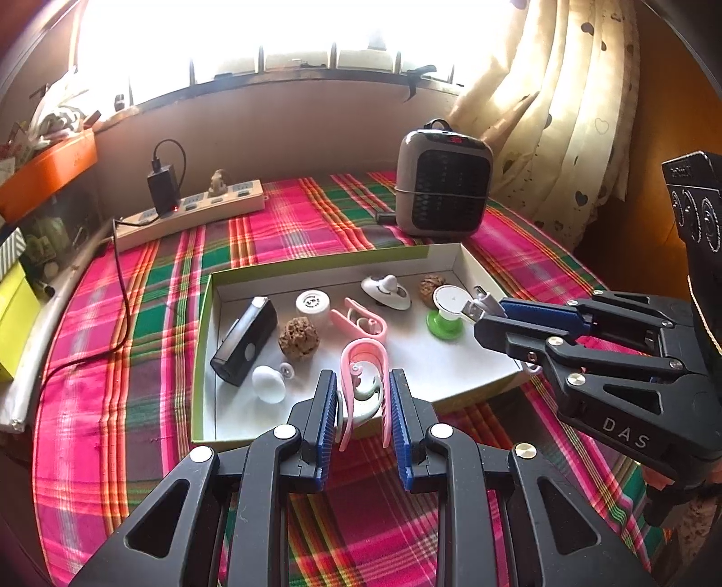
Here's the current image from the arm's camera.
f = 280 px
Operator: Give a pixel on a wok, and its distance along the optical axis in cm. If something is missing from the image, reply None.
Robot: None
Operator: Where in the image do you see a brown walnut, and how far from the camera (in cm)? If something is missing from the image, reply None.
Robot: (299, 339), 18.2 centimeters
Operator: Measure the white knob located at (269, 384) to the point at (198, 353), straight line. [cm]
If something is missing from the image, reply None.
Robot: 5.2
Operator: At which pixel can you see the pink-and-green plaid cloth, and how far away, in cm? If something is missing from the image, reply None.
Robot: (136, 316), 21.5 centimeters
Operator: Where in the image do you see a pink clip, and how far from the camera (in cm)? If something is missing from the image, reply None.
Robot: (361, 319), 21.4 centimeters
